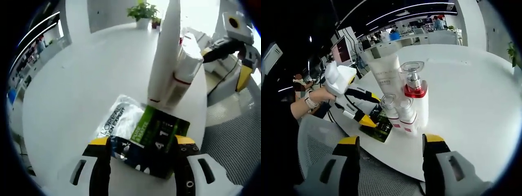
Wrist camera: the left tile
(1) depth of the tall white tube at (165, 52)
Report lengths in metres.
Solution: 0.070
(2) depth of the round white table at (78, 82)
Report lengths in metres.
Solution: 0.214
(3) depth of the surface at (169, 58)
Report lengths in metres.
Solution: 0.074
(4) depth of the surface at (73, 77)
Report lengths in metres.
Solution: 0.229
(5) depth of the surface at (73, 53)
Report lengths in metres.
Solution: 0.357
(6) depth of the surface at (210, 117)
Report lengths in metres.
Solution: 0.161
